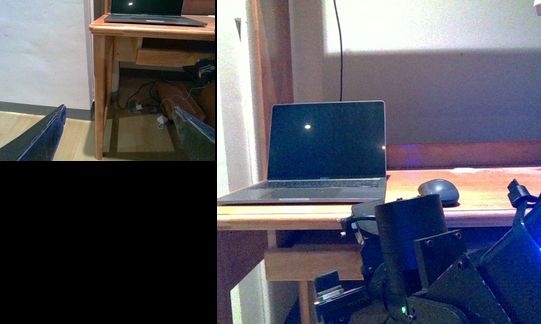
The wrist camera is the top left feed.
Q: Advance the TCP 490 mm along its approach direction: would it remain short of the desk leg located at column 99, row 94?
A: No.
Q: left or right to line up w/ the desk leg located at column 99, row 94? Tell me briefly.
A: For the desk leg located at column 99, row 94, it's left.
